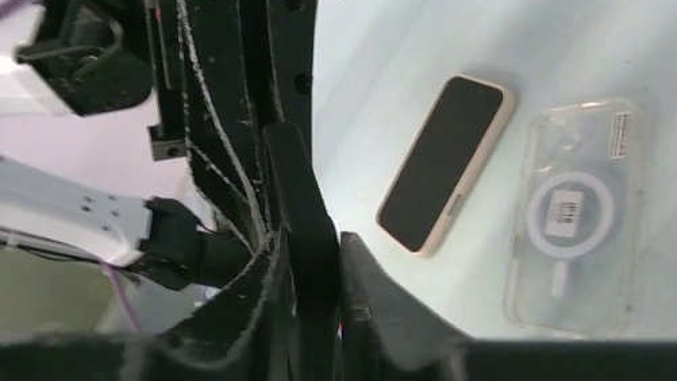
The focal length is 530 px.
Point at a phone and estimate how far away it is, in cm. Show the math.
Position in the image: (470, 112)
Edge pixels: (400, 242), (487, 82)
Size in the image = √((487 − 400)² + (242 − 82)²) = 182 px
True size ≈ 14.7 cm
Depth = focal length × true size ÷ size in the image = 530 × 14.7 ÷ 182 = 42.8 cm
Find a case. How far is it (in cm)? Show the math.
Position in the image: (576, 227)
Edge pixels: (517, 210), (637, 220)
Size in the image = √((637 − 517)² + (220 − 210)²) = 120 px
True size ≈ 7.6 cm
Depth = focal length × true size ÷ size in the image = 530 × 7.6 ÷ 120 = 33.6 cm
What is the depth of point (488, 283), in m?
0.373
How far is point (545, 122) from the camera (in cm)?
37.5
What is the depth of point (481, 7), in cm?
46.5
